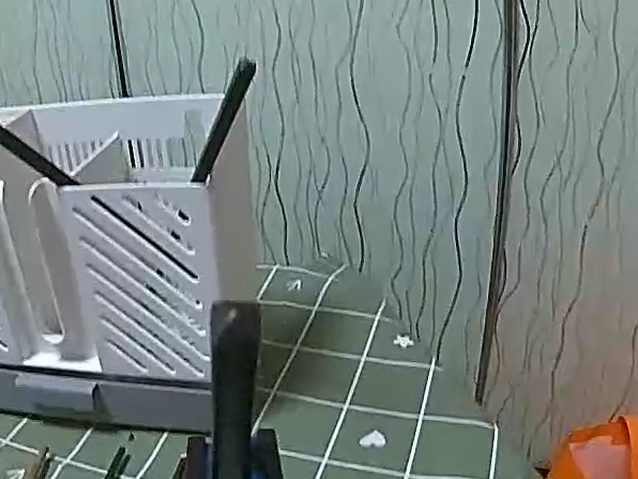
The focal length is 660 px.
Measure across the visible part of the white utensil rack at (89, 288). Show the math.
Real size ≈ 19.1 cm
Edges: (52, 105), (75, 415)
Size in the image = √((75 − 52)² + (415 − 105)²) = 311 px
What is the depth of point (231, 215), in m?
0.349
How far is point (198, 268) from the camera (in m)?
0.333
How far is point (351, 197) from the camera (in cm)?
72.8
